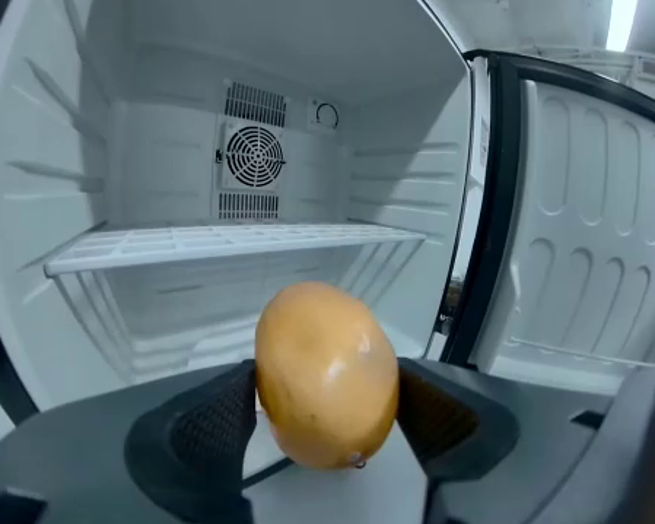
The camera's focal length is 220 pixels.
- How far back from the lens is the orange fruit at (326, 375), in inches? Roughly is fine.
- I'd say 3 in.
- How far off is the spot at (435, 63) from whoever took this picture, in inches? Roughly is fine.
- I'd say 8 in.
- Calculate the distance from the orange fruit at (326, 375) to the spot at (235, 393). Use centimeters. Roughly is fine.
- About 3 cm, straight-line.
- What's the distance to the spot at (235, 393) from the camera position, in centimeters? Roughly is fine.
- 7 cm from the camera.
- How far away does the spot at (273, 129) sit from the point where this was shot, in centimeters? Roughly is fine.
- About 28 cm from the camera.
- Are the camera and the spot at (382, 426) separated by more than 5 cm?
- Yep.
